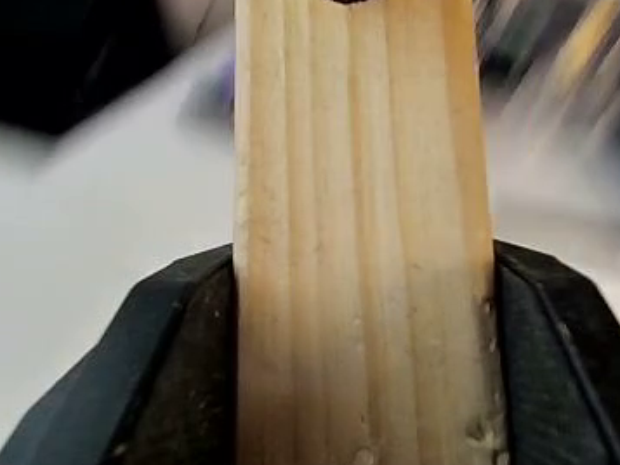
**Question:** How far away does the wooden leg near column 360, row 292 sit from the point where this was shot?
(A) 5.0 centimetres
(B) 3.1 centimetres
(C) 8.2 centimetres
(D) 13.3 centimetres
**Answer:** (C) 8.2 centimetres

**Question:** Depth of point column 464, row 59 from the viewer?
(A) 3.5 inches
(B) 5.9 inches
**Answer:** (A) 3.5 inches

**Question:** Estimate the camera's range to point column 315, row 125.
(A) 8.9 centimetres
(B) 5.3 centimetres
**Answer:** (A) 8.9 centimetres

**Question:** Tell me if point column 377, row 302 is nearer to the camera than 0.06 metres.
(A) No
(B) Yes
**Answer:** (A) No

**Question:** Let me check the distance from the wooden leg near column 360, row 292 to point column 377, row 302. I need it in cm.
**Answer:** 0.3 centimetres

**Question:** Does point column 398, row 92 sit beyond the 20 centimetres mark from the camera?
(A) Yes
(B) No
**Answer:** (B) No

